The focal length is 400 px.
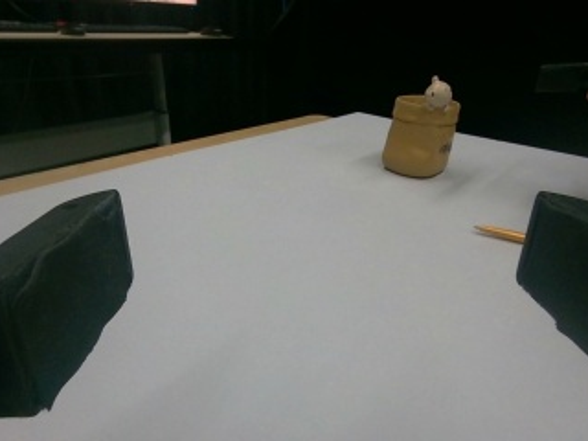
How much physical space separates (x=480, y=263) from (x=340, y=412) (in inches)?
6.85

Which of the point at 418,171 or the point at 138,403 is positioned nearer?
the point at 138,403

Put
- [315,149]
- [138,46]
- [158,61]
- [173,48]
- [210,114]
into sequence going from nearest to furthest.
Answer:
[315,149] < [138,46] < [173,48] < [158,61] < [210,114]

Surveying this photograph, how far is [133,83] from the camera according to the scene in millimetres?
1882

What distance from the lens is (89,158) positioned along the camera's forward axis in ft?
5.864

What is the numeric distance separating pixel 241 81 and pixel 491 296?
2.081m

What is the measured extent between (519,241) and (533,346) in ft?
0.419

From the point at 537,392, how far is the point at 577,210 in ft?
0.477

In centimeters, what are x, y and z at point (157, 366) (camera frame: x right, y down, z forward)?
(-6.6, 7.0, 19.2)

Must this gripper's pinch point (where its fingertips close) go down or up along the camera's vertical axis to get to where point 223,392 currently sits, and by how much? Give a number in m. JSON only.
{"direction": "down", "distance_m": 0.076}

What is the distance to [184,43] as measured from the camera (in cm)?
133.8

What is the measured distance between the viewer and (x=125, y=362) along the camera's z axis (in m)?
0.193

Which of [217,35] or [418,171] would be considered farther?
[217,35]

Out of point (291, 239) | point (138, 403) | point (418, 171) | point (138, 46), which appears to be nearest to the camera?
point (138, 403)

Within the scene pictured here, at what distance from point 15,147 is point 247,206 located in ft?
5.246

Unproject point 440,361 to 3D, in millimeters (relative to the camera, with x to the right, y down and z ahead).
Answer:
(75, 72, 203)

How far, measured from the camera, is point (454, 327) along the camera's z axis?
22.6 centimetres

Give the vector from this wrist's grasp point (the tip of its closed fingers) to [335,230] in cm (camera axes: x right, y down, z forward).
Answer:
(2.4, 0.6, 21.8)

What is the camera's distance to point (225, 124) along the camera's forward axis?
2183mm

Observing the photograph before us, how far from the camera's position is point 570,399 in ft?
0.600

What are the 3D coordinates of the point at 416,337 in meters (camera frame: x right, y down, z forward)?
(0.067, 0.064, 0.218)

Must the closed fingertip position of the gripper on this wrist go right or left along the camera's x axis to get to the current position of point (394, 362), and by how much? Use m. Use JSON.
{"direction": "right", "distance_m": 0.040}

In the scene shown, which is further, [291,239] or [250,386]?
[291,239]

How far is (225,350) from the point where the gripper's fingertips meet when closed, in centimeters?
12.1

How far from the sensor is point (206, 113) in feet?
6.871

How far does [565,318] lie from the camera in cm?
8.4
